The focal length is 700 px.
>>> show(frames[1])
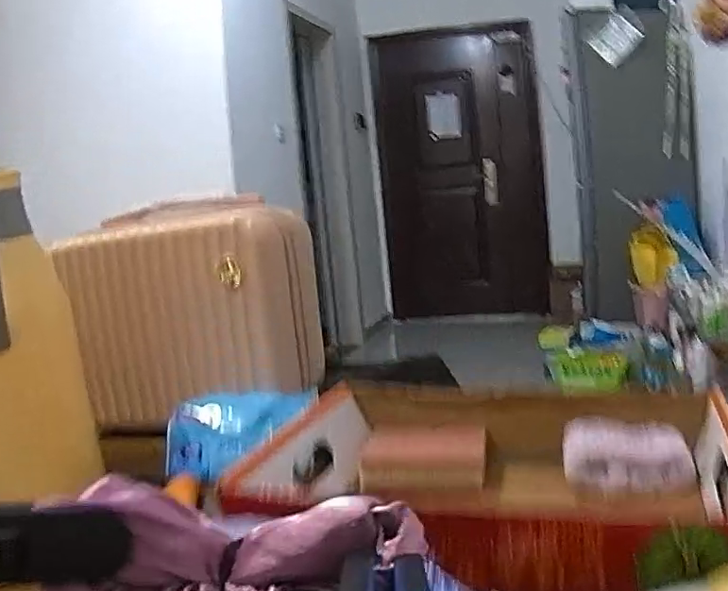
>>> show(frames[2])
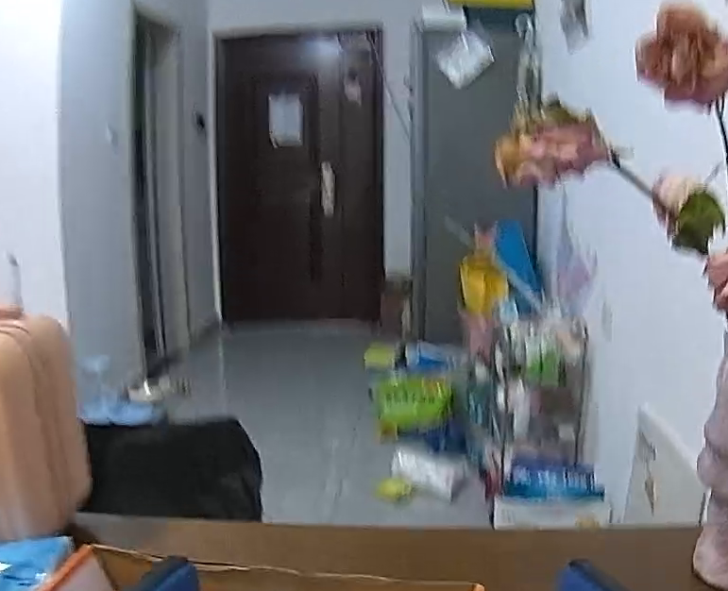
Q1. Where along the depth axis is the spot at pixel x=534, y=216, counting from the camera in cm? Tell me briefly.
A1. That's 306.8 centimeters.

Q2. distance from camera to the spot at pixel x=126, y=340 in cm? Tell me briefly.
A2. It's about 348.7 centimeters away.

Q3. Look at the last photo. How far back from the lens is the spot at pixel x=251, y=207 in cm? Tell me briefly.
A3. About 489.7 centimeters from the camera.

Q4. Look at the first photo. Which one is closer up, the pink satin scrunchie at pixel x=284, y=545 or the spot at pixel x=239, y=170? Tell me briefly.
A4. The pink satin scrunchie at pixel x=284, y=545 is closer.

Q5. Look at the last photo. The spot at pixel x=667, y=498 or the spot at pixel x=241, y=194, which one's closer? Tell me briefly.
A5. The spot at pixel x=667, y=498 is closer to the camera.

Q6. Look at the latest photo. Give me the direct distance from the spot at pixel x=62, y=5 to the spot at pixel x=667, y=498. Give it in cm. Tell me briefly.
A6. Estimated: 283.4 centimeters.

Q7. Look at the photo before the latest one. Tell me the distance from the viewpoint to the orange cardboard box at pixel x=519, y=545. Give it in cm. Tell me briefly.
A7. About 36.2 centimeters from the camera.

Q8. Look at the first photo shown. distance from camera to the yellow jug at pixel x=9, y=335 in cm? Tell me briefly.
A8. 53.8 centimeters from the camera.

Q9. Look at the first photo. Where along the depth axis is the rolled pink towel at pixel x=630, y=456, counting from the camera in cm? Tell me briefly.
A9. 50.0 centimeters, roughly.

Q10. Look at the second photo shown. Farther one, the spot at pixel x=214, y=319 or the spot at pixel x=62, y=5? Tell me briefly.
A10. The spot at pixel x=214, y=319 sits farther back.

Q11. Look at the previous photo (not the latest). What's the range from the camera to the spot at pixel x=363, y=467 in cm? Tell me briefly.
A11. Maybe 55.5 centimeters.

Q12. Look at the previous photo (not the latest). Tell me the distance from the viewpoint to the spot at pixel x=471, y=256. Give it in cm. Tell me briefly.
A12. About 497.9 centimeters.

